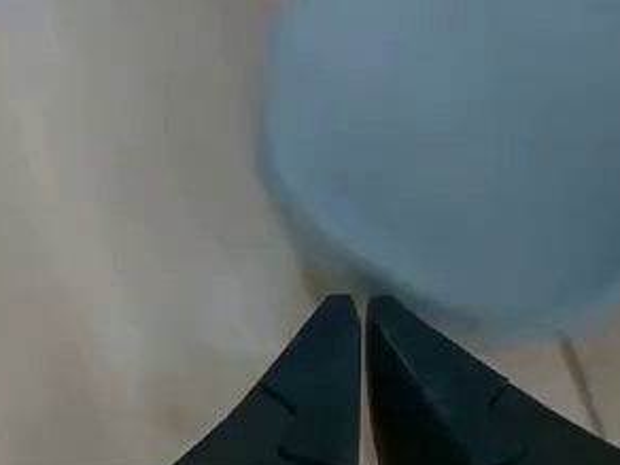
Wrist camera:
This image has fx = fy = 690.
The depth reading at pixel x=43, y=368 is 134 mm.
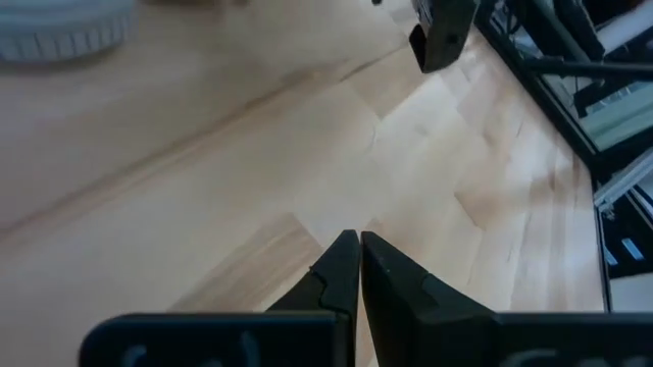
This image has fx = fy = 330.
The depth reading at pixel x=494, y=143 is 374 mm.
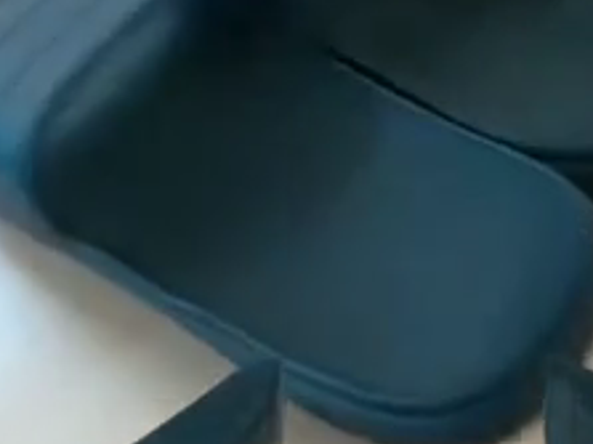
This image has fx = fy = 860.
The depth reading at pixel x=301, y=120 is 248 mm.
